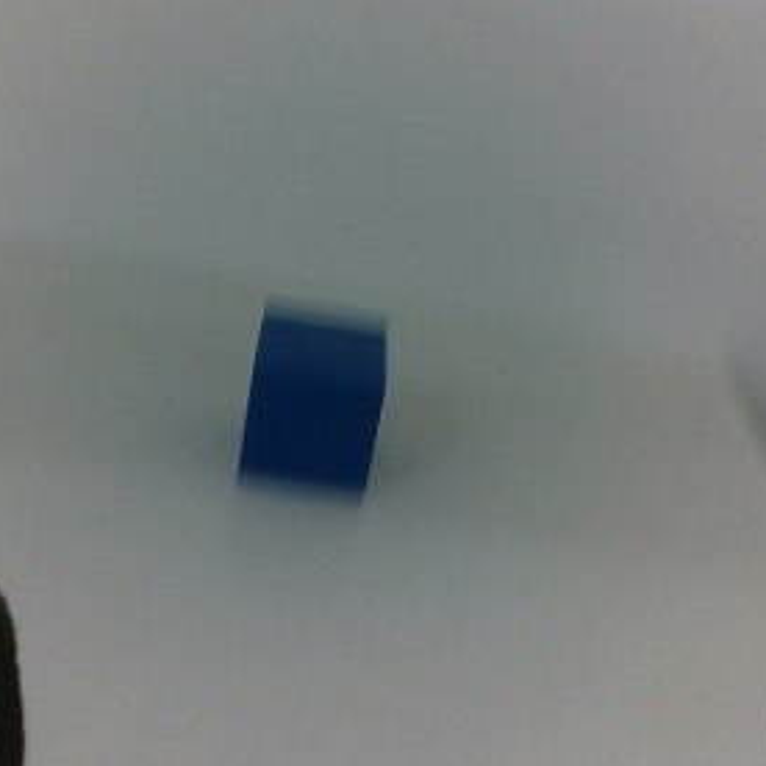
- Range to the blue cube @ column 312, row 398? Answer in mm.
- 470 mm
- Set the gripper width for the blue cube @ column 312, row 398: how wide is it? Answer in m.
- 0.050 m
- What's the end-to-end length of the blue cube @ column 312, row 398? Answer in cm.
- 7.1 cm
